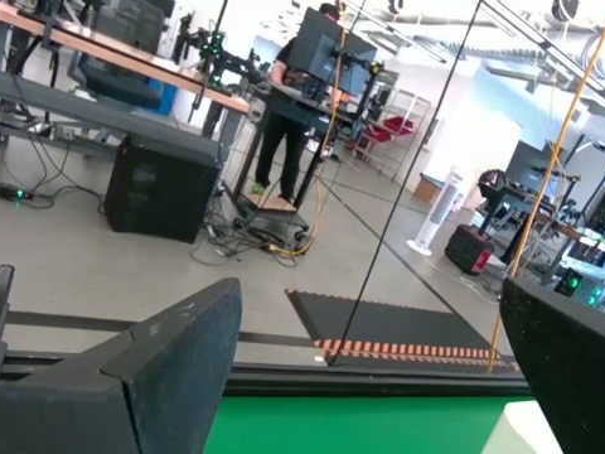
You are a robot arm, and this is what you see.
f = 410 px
The actual distance between the spot at pixel x=295, y=102 and the spot at pixel x=159, y=183 is close to 1.10 m.
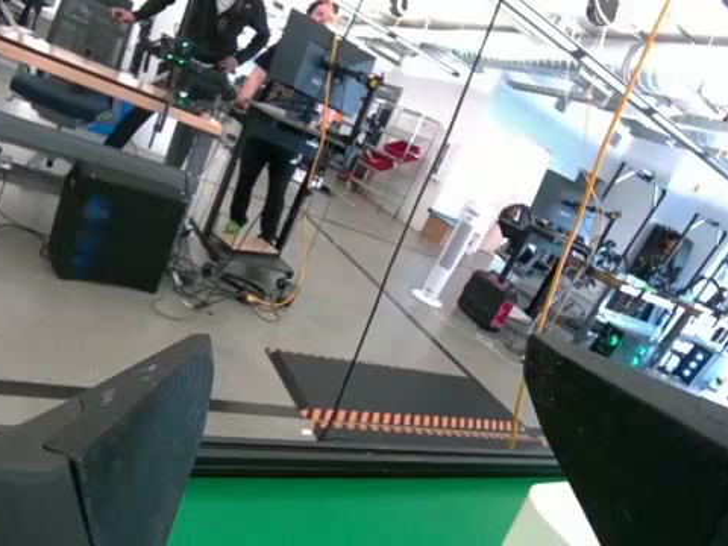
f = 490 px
The actual distance between the spot at pixel x=308, y=307 and the spot at pixel x=17, y=135 is close to 1.70 m.
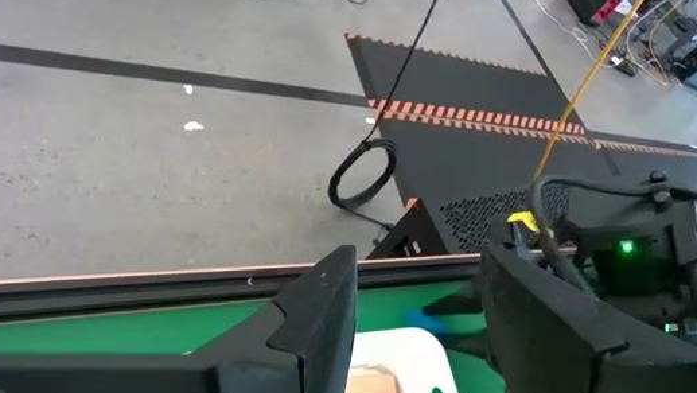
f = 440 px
The actual distance between the spot at pixel x=602, y=248 and the spot at pixel x=166, y=66 is close to 1.69 m.
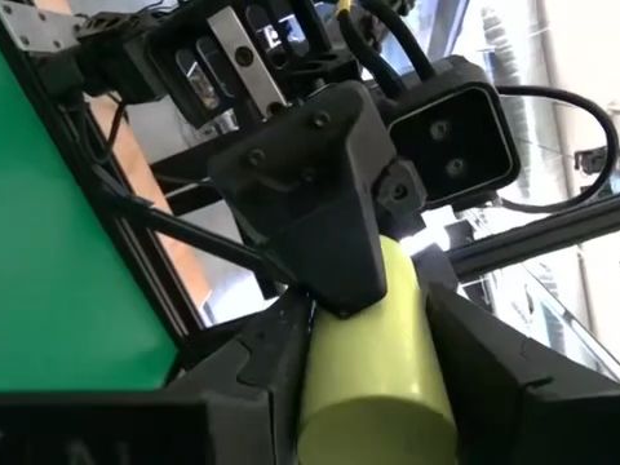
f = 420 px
The actual distance between the spot at pixel x=229, y=65 and the spot at pixel x=288, y=30 is close to 0.03 m.
